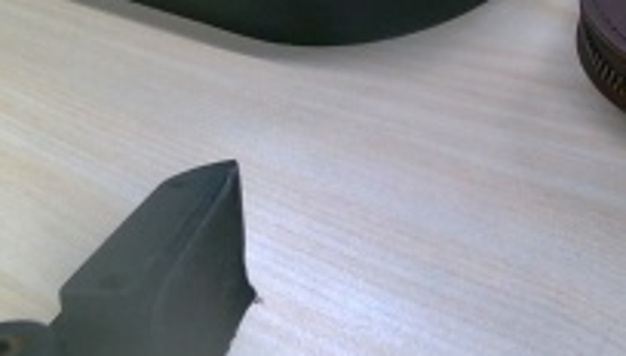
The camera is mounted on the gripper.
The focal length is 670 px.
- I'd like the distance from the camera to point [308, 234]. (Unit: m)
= 0.171
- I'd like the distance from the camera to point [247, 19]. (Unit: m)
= 0.212
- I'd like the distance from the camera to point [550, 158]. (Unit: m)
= 0.164
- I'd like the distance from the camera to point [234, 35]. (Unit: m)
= 0.222
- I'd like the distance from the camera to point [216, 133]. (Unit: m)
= 0.199
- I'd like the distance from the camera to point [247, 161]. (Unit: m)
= 0.190
